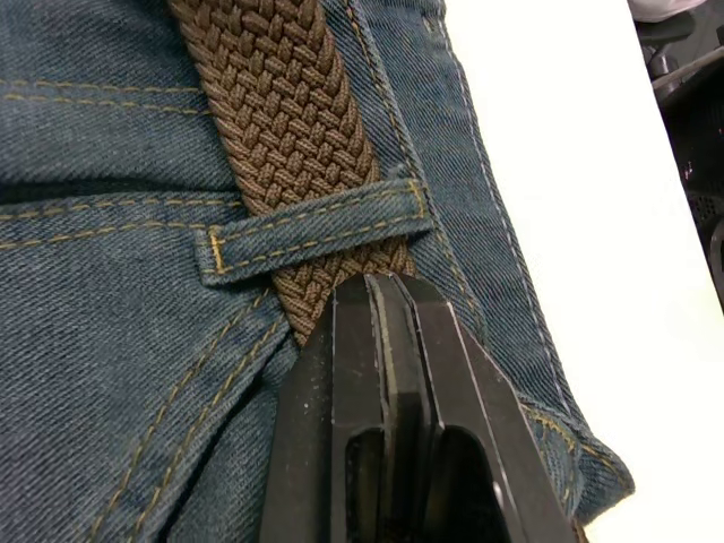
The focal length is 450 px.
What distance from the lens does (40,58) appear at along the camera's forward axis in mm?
81

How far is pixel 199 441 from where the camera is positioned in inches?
2.94

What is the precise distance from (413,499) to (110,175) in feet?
0.248

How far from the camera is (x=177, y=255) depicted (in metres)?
0.087

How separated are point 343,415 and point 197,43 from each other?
0.077 m

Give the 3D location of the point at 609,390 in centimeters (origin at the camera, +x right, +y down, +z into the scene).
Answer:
(6.6, 3.2, 11.7)

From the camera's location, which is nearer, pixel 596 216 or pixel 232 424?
pixel 232 424

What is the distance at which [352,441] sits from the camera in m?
0.055

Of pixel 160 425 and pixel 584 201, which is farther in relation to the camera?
pixel 584 201

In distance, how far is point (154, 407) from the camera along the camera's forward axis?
7.8 centimetres

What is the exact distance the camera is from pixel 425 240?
0.100 meters

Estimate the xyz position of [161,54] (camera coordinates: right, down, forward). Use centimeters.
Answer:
(-4.0, -4.3, 9.0)

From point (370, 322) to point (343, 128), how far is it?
4.8 cm

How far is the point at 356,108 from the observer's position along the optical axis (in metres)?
0.100

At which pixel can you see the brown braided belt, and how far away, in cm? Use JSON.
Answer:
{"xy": [287, 114], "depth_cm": 9.4}

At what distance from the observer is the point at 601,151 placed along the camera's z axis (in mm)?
148

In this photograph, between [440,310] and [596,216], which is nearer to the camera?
[440,310]
